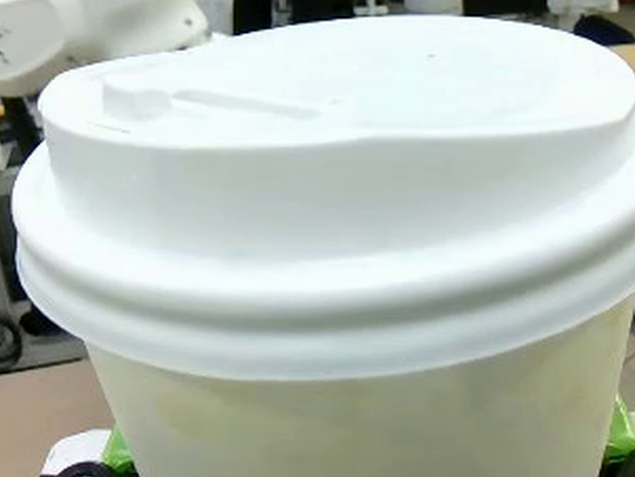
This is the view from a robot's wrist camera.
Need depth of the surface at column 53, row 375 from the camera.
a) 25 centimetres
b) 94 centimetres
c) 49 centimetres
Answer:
b)
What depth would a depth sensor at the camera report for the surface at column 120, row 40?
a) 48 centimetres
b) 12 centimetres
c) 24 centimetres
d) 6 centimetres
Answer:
a)
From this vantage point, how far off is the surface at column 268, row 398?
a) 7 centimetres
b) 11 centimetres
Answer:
a)
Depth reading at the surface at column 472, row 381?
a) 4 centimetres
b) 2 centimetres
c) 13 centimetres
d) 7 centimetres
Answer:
d)
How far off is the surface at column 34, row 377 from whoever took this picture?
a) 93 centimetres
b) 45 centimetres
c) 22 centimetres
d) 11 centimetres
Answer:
a)
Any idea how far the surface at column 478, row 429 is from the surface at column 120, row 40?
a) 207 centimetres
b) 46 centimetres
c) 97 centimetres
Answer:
b)
